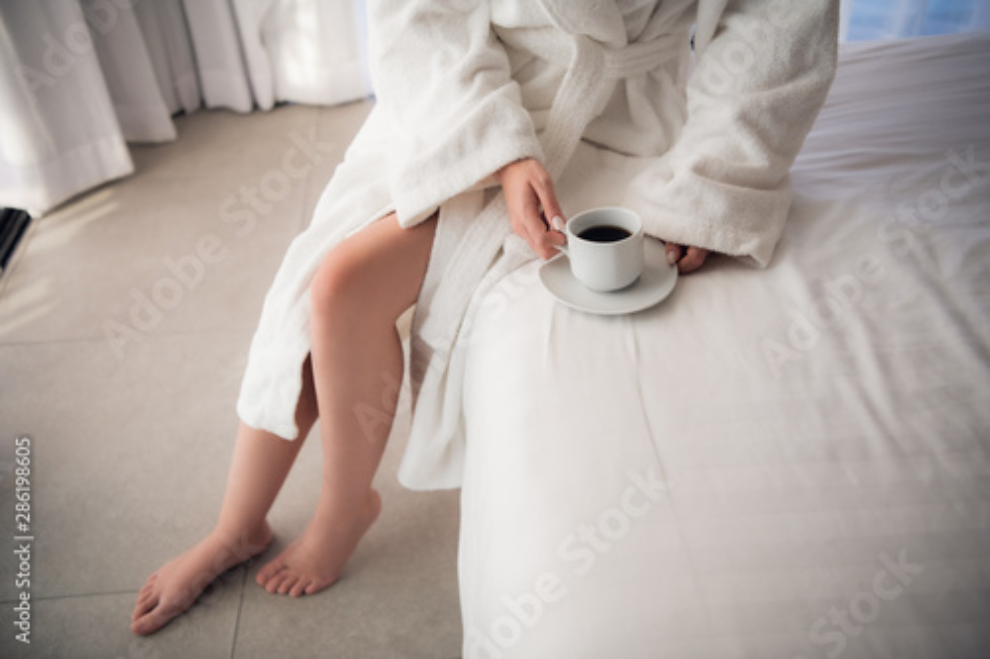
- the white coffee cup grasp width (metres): 0.09
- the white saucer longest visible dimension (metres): 0.14
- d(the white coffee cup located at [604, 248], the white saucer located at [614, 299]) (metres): 0.07
